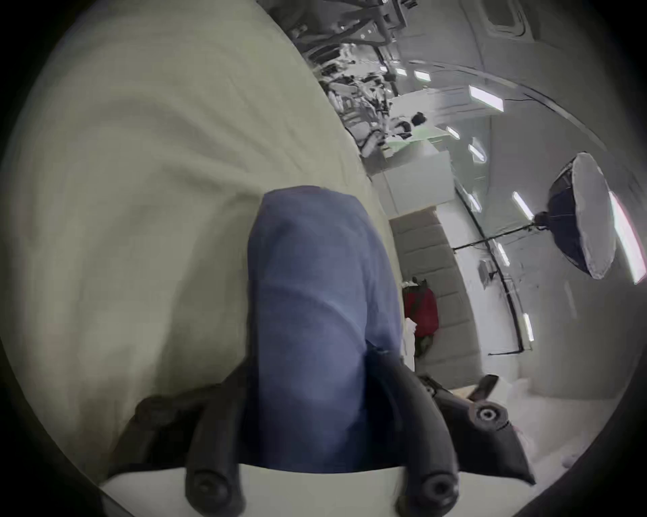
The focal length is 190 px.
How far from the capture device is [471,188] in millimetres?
6272

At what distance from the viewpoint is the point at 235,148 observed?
4.07 inches

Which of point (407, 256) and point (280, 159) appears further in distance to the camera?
point (407, 256)

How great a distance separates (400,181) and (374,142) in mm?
805

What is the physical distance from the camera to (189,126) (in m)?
0.07

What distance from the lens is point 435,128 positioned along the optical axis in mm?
2821

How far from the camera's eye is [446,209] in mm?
6536

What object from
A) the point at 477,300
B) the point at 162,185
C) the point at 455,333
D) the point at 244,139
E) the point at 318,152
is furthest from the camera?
the point at 477,300

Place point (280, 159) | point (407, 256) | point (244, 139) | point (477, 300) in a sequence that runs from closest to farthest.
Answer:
point (244, 139) → point (280, 159) → point (407, 256) → point (477, 300)

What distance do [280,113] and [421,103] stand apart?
626.7cm

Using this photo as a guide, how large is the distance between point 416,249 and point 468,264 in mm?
6444

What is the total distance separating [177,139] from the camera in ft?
0.21

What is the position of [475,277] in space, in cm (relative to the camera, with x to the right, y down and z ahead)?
(529.5, 64.8, 534.2)

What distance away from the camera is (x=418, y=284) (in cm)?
86.4

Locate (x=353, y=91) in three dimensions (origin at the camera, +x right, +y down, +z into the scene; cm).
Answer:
(52.0, -294.4, 250.5)

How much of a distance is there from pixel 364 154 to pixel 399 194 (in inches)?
37.82

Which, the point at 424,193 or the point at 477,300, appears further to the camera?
the point at 477,300

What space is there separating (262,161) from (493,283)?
26.169 ft

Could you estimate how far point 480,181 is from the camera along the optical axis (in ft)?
19.11

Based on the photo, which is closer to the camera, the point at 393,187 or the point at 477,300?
the point at 393,187

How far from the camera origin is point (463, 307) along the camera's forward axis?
31.35 inches

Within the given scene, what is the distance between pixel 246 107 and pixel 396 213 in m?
3.70

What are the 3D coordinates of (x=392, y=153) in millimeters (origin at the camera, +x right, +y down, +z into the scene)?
(1251, -1935, 3055)
